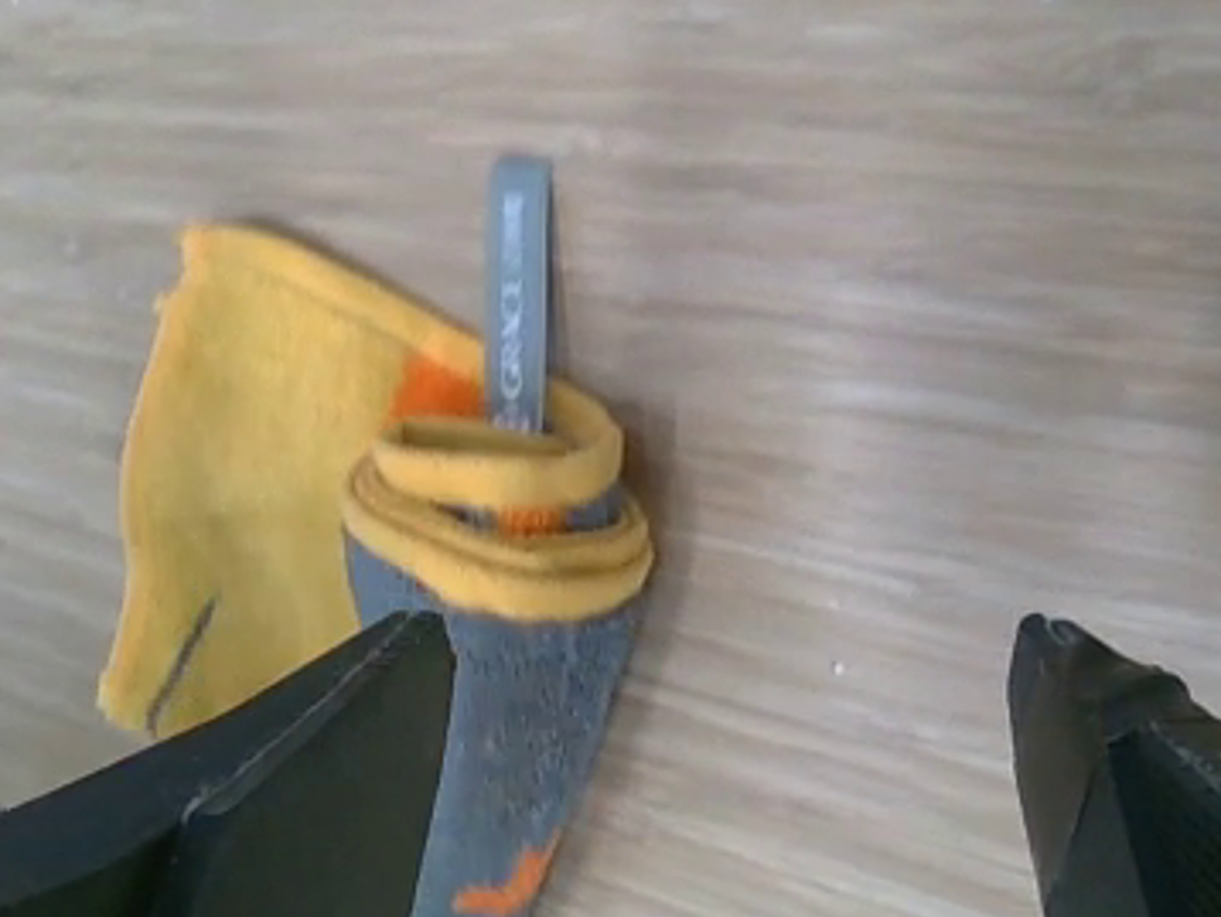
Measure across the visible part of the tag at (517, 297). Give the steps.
True size ≈ 5.2 cm
Endpoints: (514, 427), (521, 158)
Apparent size = √((521 − 514)² + (427 − 158)²) = 269 px
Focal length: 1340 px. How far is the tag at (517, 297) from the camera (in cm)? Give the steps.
Depth = focal length × true size / apparent size = 1340 × 5.2 / 269 = 25.9 cm
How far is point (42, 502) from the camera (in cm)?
36.8
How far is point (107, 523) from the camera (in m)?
0.354
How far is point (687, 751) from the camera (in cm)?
27.0
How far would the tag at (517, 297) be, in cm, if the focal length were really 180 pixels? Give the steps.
Depth = focal length × true size / apparent size = 180 × 5.2 / 269 = 3.5 cm
